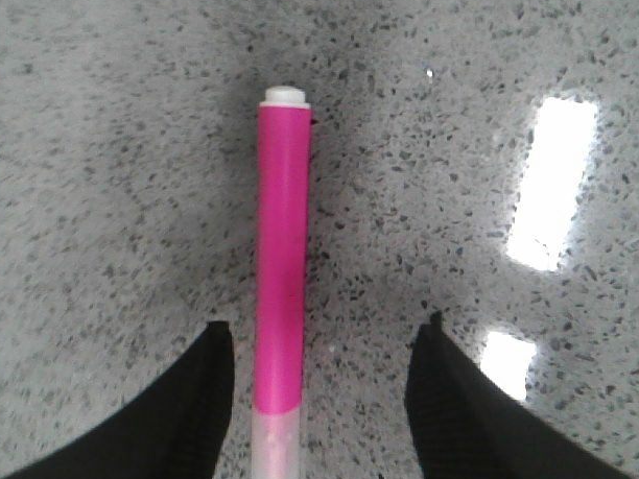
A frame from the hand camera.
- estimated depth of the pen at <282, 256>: 157 mm.
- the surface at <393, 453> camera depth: 175 mm.
